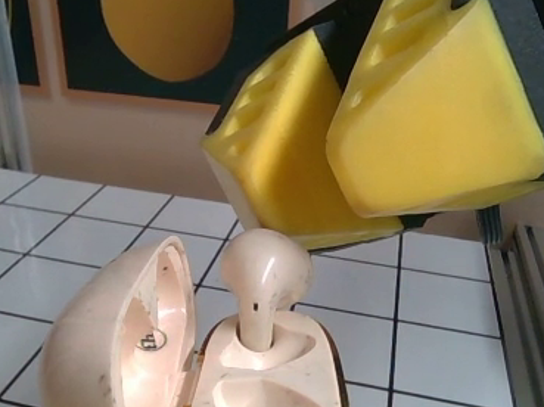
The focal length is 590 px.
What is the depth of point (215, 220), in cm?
72.5
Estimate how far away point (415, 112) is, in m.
0.096
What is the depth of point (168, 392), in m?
0.082
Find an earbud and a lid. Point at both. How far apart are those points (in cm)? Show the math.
Earbud: at (264, 266), depth ≈ 9.0 cm
Lid: at (120, 345), depth ≈ 7.4 cm
Difference across the image ≈ 2.1 cm
Depth difference = 9.0 - 7.4 = 1.6 cm
Straight-line distance = √(difference across the image² + depth difference²) = √(2.1² + 1.6²) = 2.6 cm
